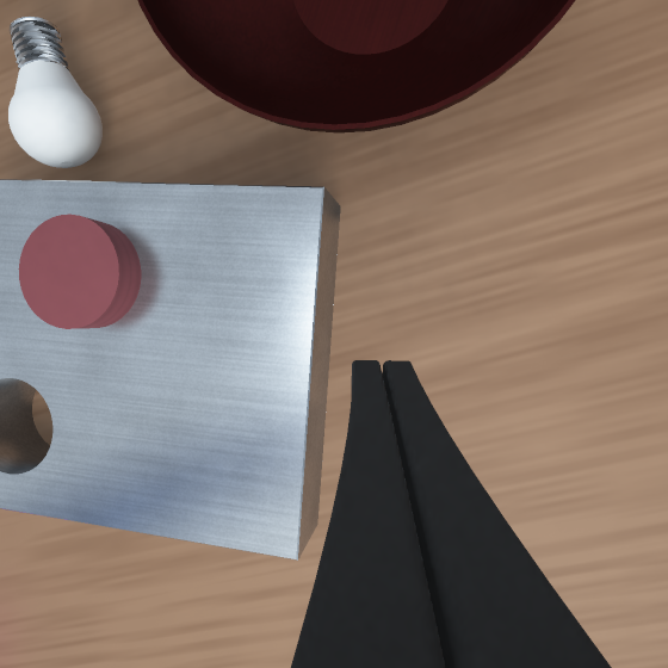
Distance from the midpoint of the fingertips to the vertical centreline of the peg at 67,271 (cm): 10.5
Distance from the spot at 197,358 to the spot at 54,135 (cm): 9.4
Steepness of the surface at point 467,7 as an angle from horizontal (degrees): 32
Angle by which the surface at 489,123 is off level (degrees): 0
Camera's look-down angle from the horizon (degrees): 79
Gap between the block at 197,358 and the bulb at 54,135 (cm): 0.8
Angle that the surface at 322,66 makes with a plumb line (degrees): 57
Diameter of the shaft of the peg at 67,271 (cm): 3.6
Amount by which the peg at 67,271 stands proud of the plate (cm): 1.2
